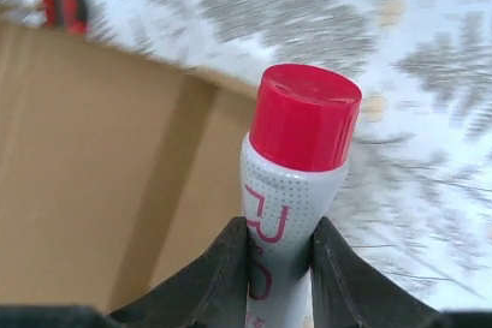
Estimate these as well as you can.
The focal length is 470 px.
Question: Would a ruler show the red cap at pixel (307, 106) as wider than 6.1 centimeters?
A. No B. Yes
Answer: A

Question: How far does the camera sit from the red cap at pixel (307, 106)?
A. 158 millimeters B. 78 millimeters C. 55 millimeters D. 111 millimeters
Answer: D

